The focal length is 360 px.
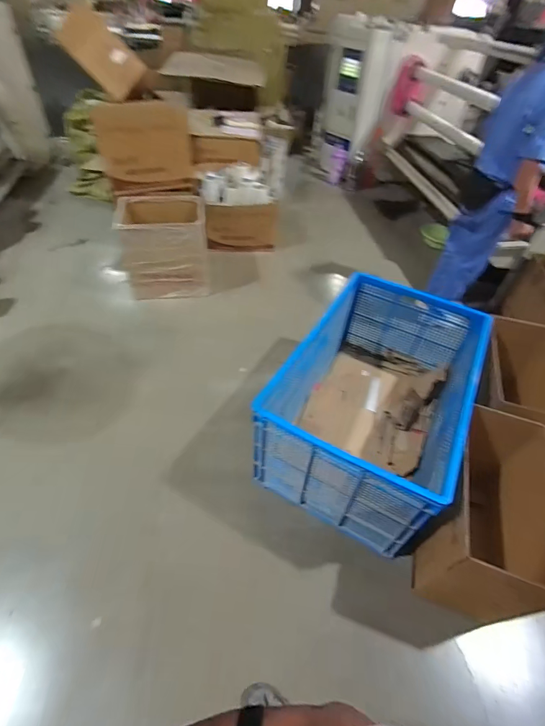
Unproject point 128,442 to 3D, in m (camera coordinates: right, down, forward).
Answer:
(-0.609, 0.335, 1.506)

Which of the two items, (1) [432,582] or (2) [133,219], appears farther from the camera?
(2) [133,219]

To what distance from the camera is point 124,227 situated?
1.954 m

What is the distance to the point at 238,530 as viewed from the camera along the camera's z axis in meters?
1.550

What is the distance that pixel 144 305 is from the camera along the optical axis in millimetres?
2243

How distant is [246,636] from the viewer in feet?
4.631

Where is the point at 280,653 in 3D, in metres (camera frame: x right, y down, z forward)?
(0.030, 1.123, 1.373)

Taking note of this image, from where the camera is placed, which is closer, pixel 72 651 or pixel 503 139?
pixel 72 651

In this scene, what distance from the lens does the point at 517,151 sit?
1.577 metres

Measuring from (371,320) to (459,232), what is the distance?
2.292 ft

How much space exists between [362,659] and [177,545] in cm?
80.8

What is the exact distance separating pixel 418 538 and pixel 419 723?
556 mm

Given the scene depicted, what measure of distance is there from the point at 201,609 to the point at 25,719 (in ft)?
1.979

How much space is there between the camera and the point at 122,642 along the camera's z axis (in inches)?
51.61

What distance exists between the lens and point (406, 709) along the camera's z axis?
1.174 meters

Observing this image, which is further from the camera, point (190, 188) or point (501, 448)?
point (190, 188)

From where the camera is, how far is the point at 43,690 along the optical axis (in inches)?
46.63

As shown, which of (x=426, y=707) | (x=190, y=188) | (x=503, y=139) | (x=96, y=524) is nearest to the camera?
(x=426, y=707)

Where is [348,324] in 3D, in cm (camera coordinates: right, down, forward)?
(43.1, -22.0, 201.4)

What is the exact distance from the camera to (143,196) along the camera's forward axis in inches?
96.56

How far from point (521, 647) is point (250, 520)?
3.383ft

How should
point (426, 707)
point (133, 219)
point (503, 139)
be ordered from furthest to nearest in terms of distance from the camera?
point (133, 219) → point (503, 139) → point (426, 707)

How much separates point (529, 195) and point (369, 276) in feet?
2.386
